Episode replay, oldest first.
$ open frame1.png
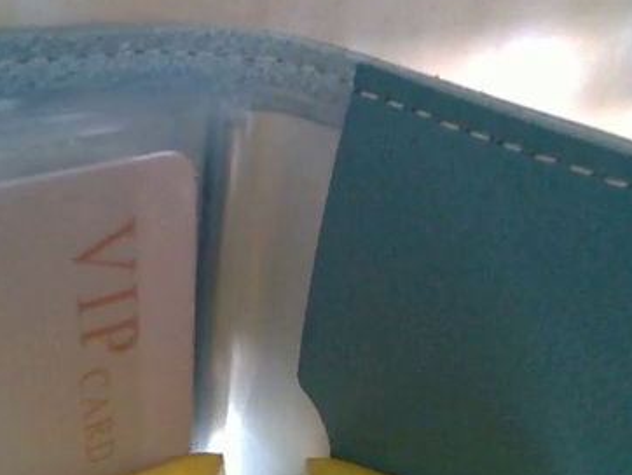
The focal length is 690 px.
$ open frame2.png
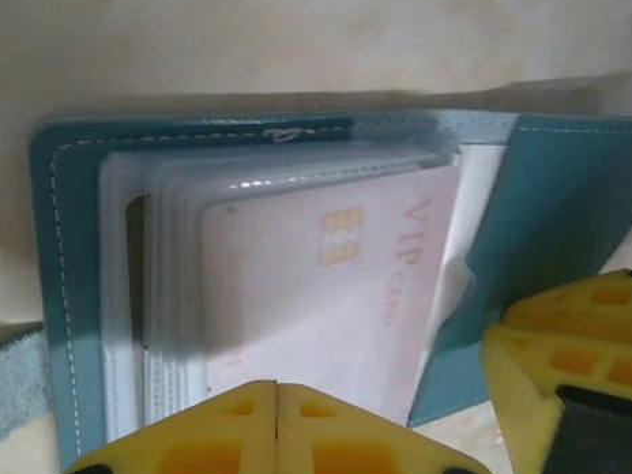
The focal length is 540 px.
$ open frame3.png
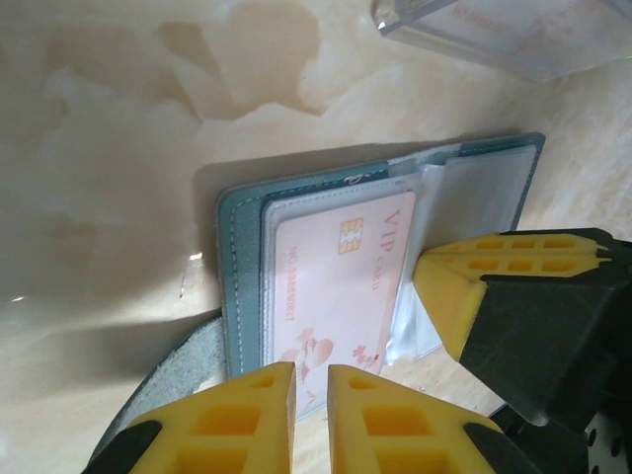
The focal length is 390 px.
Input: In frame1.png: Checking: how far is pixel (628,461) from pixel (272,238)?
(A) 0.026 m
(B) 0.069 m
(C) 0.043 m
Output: (C) 0.043 m
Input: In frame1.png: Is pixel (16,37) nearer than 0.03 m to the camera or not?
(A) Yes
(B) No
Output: (B) No
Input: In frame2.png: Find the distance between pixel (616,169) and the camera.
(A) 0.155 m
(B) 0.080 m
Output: (A) 0.155 m
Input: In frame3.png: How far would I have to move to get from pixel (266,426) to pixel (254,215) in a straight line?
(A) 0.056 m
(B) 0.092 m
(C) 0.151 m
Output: (A) 0.056 m
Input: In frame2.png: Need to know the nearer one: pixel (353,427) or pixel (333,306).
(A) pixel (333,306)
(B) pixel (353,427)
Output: (B) pixel (353,427)
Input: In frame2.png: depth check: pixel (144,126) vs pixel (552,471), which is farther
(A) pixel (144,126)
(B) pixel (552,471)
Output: (B) pixel (552,471)
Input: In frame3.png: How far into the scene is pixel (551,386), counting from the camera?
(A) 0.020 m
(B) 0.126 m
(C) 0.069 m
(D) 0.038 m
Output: (B) 0.126 m
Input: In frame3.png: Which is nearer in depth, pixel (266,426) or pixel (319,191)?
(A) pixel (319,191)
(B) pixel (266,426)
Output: (B) pixel (266,426)
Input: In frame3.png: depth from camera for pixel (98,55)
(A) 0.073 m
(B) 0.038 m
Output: (A) 0.073 m
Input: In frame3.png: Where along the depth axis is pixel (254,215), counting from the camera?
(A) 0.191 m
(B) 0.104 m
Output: (B) 0.104 m
